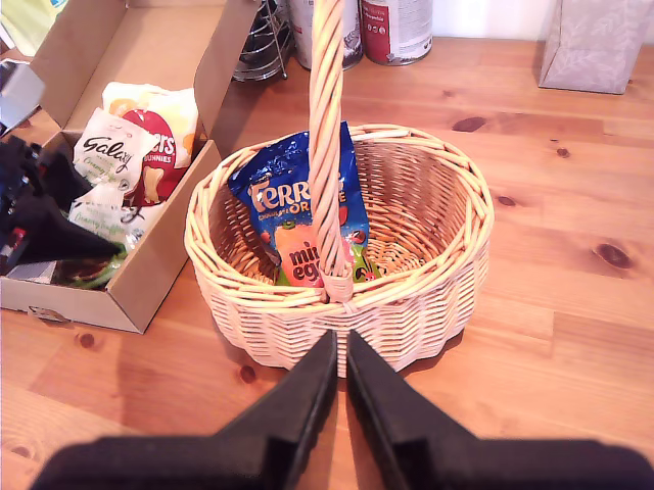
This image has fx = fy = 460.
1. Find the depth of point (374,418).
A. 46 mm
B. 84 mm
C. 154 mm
B
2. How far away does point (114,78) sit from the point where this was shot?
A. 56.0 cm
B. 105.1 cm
A
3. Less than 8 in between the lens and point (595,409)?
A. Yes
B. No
B
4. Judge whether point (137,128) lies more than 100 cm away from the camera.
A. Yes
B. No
B
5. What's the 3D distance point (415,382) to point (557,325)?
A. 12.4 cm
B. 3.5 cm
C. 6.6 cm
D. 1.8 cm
A
